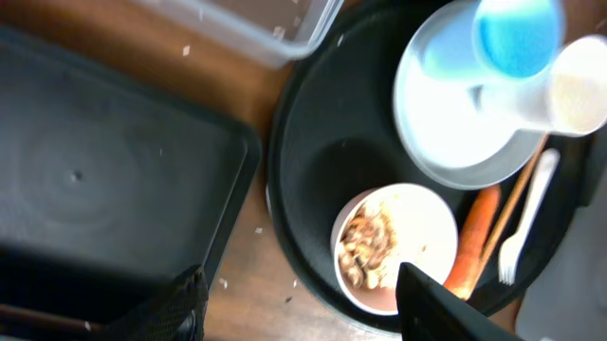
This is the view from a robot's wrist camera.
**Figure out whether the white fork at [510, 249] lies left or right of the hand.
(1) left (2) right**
2

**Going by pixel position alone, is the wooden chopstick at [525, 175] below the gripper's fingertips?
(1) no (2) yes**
1

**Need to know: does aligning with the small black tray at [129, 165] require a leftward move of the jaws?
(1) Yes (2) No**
1

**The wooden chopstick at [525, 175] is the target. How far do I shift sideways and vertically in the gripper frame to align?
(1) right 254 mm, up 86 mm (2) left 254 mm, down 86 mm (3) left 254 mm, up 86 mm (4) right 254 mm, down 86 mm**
4

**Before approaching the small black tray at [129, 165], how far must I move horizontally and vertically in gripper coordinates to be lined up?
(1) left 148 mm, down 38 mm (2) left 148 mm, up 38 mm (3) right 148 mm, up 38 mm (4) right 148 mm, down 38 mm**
1

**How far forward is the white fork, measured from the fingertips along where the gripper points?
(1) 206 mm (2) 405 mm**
1

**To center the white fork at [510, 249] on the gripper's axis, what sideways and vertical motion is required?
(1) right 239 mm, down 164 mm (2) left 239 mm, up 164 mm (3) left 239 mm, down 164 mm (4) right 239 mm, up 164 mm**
1

